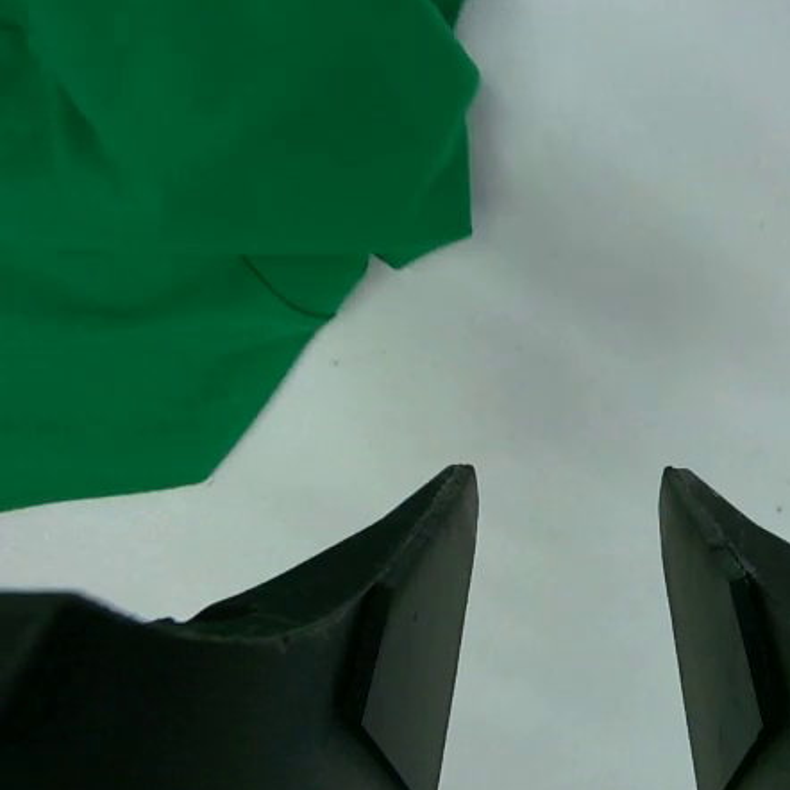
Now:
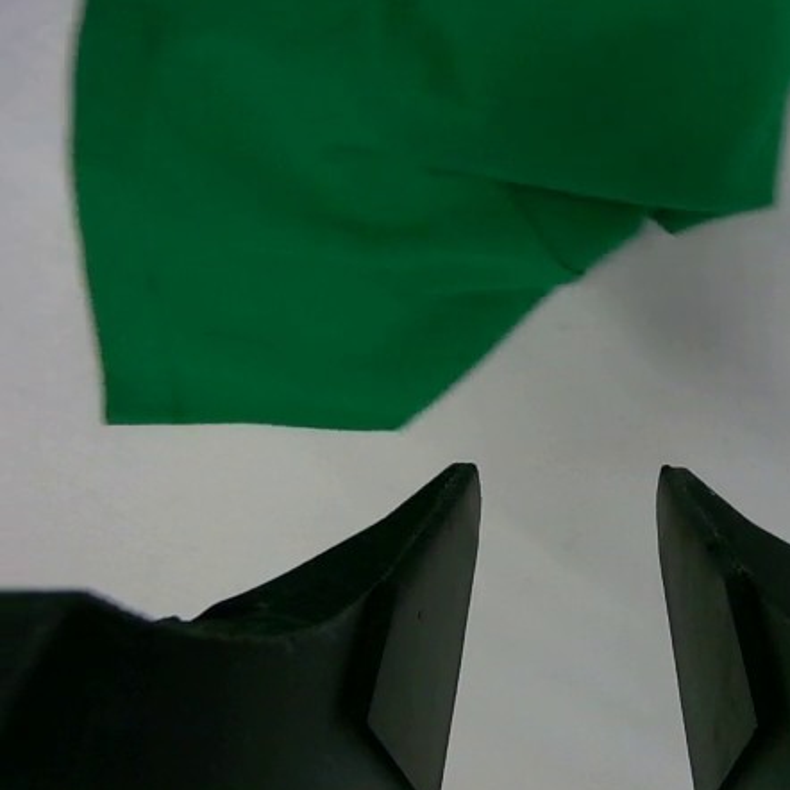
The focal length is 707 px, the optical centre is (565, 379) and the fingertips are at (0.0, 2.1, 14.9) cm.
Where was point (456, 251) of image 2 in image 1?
[213, 316]
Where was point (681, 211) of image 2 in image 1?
[394, 253]
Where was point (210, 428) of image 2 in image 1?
[23, 512]
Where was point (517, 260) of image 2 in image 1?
[266, 316]
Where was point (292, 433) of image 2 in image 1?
[103, 504]
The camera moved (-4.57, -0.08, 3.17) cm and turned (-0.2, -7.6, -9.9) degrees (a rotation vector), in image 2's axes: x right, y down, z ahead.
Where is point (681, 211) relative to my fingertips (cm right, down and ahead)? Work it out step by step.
Same point in image 1: (394, 253)
Lens distortion: small
Corrected for the turn = (394, 253) rotated by (0.2, 7.6, 9.9) degrees = (514, 234)
Shift in x = 514 − 681 = -167 px
Pixels from centre = 514 − 565 = -51 px
Depth = (focal length × move right − pixels from centre × move ahead) ÷ shift = (707 × (-4.57) − (-51) × 3.17) ÷ (-167) = (-3230.99 − (-161.67)) ÷ (-167) = -3069.32 ÷ (-167) = 18.4 cm
Right of the camera = (x − centre x) × depth ÷ focal length = (681 − 565) × 18.4 ÷ 707 = 3.0 cm
Down from the camera = (y − centre y) × depth ÷ focal length = (211 − 379) × 18.4 ÷ 707 = -4.4 cm
From the fingertips = (right, down, depth) − fingertips = (3.0, -4.4, 18.4) − (0.0, 2.1, 14.9) = (3.0, -6.5, 3.5) cm
Is that point where the fingertips would close? no
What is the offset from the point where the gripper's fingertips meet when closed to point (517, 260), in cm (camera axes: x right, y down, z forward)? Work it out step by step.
Same point in image 1: (266, 316)
Lens distortion: small
Corrected for the turn = (266, 316) rotated by (0.2, 7.6, 9.9) degrees = (385, 276)
Shift in x = 385 − 517 = -132 px
Pixels from centre = 385 − 565 = -180 px
Depth = (focal length × move right − pixels from centre × move ahead) ÷ shift = (707 × (-4.57) − (-180) × 3.17) ÷ (-132) = (-3230.99 − (-570.6)) ÷ (-132) = -2660.39 ÷ (-132) = 20.2 cm
Right of the camera = (x − centre x) × depth ÷ focal length = (517 − 565) × 20.2 ÷ 707 = -1.4 cm
Down from the camera = (y − centre y) × depth ÷ focal length = (260 − 379) × 20.2 ÷ 707 = -3.4 cm
From the fingertips = (right, down, depth) − fingertips = (-1.4, -3.4, 20.2) − (0.0, 2.1, 14.9) = (-1.4, -5.5, 5.3) cm
Is that point where the fingertips would close? no
